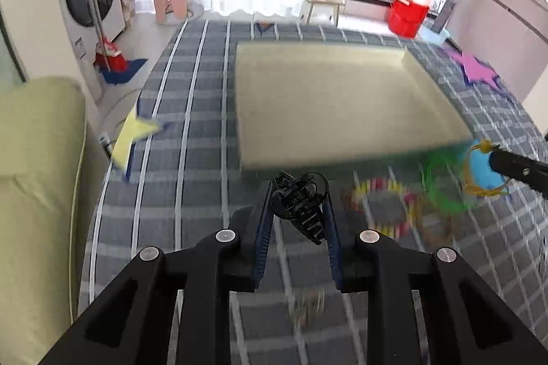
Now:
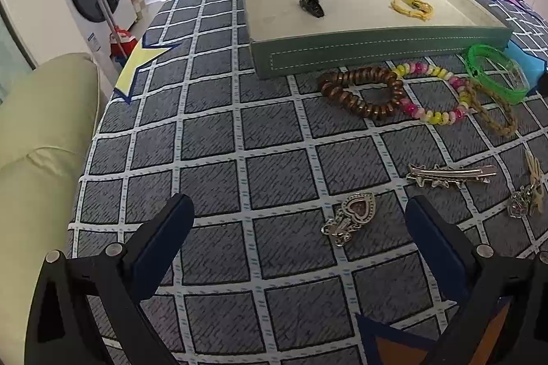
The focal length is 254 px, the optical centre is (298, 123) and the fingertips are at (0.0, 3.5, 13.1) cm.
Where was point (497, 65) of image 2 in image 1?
[452, 171]
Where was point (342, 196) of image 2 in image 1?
[302, 289]
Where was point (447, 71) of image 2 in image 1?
[403, 185]
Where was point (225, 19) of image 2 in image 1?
[216, 100]
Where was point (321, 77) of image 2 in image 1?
[292, 194]
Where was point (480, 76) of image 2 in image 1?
[431, 190]
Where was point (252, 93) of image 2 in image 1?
[238, 195]
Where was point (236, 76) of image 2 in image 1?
[225, 177]
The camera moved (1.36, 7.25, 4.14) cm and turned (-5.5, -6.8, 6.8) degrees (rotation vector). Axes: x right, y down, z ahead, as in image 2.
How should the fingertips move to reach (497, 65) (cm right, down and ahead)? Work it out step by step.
Same point in image 1: (452, 171)
Lens distortion: too large to triangulate
Estimated depth ~ 20.7 cm
Right of the camera ~ 21.5 cm
Down from the camera ~ -6.2 cm
From the fingertips = (right, down, depth) - fingertips = (21.5, -6.2, 20.7) - (0.0, 3.5, 13.1) = (21.5, -9.7, 7.6) cm
Between the fingers? no
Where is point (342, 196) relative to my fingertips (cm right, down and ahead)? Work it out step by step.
Same point in image 1: (302, 289)
Lens distortion: too large to triangulate
Estimated depth ~ 13.4 cm
Right of the camera ~ 2.4 cm
Down from the camera ~ 4.0 cm
From the fingertips = (right, down, depth) - fingertips = (2.4, 4.0, 13.4) - (0.0, 3.5, 13.1) = (2.4, 0.5, 0.3) cm
Between the fingers? maybe
